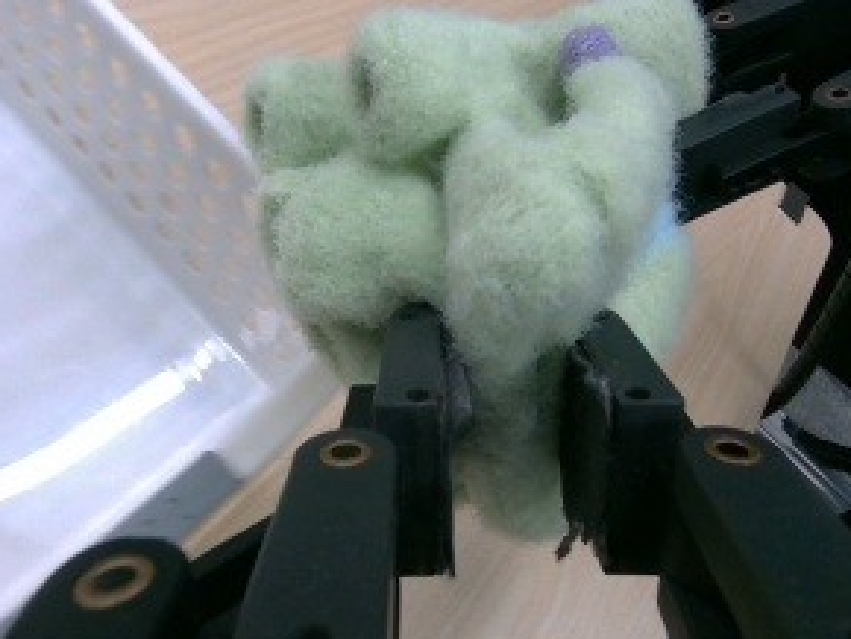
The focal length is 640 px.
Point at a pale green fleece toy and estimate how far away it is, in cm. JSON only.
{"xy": [465, 150], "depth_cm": 8.8}
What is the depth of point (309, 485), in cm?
6.2
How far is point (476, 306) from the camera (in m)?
0.084
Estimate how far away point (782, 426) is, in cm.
132.7
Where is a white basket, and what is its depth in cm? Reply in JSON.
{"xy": [66, 347], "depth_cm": 21.4}
